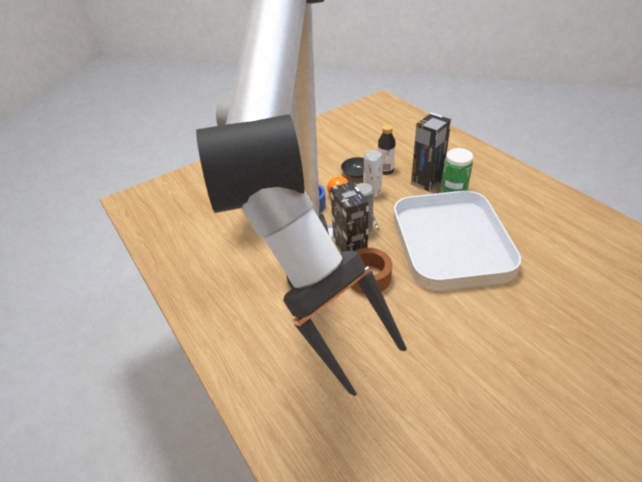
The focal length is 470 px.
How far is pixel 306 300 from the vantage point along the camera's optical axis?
19.22 inches

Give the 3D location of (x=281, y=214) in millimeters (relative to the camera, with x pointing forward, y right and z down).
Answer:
(470, -40, -27)

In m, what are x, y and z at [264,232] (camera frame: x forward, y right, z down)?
(0.483, -0.058, -0.009)

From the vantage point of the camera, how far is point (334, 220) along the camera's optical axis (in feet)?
3.900

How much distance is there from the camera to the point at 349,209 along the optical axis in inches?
42.46

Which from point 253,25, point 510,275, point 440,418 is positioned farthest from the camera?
point 510,275

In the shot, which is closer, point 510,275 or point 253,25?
point 253,25

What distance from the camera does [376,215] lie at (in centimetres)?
131.9

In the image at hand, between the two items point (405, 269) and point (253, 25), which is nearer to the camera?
point (253, 25)

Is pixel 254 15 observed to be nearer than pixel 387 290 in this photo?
Yes

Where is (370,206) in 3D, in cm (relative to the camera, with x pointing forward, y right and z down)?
(120.9, 12.7, -8.8)

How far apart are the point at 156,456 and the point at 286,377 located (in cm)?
102.7

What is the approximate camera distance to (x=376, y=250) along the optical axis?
45.25 inches

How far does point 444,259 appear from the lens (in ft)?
3.854

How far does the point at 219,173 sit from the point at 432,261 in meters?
0.826

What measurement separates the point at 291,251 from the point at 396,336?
167 mm

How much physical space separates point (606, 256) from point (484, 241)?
0.948 feet

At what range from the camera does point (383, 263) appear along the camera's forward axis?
3.711 feet

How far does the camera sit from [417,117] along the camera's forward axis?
67.31 inches

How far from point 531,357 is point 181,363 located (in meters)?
1.462

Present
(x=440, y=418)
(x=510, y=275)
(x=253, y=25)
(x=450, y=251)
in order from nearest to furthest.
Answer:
(x=253, y=25)
(x=440, y=418)
(x=510, y=275)
(x=450, y=251)

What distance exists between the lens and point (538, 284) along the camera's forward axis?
110.3cm

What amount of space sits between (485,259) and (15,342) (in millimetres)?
2053
